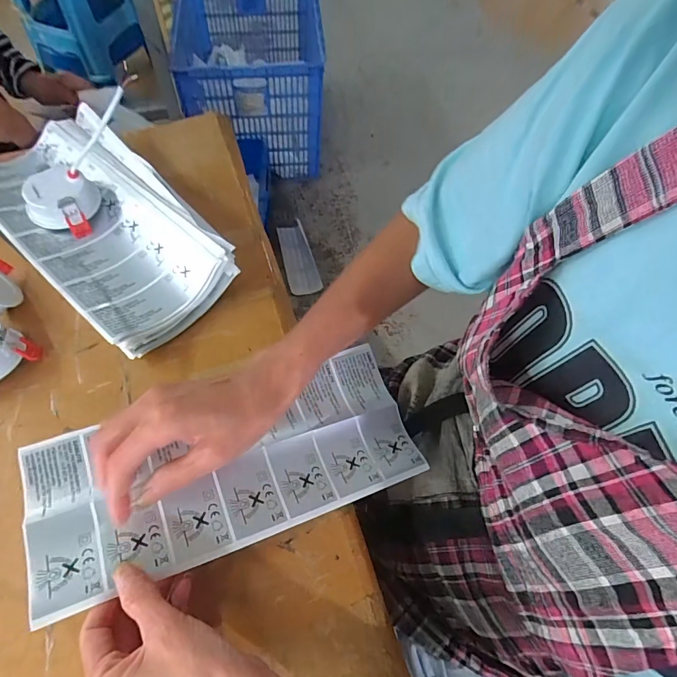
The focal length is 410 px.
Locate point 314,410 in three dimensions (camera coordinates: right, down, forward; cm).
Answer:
(-2.2, 6.4, 35.5)

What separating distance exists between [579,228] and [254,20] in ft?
7.36

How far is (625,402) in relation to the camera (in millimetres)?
213

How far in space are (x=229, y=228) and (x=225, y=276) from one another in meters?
0.09

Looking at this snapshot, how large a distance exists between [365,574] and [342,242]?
138.1 cm

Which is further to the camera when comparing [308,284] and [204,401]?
[308,284]

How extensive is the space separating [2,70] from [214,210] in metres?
0.69

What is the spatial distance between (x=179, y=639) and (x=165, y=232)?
0.35m

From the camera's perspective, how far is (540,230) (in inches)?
9.45

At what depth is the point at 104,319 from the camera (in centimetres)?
34.9

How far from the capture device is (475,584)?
321 millimetres

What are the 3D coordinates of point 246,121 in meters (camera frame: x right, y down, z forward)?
(-0.330, -0.739, 1.487)

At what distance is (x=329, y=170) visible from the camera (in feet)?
5.81

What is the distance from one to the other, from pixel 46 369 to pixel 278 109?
1.38m

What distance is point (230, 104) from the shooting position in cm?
144.0

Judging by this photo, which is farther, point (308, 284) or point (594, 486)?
point (308, 284)

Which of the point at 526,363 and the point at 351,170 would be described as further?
the point at 351,170

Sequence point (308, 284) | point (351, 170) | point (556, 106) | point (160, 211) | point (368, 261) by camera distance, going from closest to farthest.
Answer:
point (556, 106) < point (368, 261) < point (160, 211) < point (308, 284) < point (351, 170)

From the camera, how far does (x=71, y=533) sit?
0.25 m

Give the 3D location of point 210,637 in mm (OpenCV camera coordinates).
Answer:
(-70, 163, 204)

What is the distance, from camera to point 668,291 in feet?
0.64

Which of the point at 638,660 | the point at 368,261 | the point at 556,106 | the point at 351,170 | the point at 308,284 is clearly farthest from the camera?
the point at 351,170

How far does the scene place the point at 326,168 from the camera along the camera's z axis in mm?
1768
